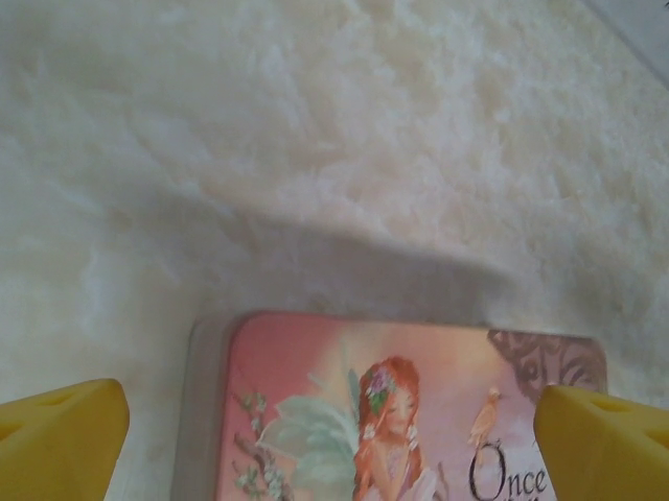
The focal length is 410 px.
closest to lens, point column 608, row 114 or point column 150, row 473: point column 150, row 473
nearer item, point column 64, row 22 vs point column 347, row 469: point column 347, row 469
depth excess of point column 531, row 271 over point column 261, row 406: 22 centimetres
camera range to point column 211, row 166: 24 centimetres
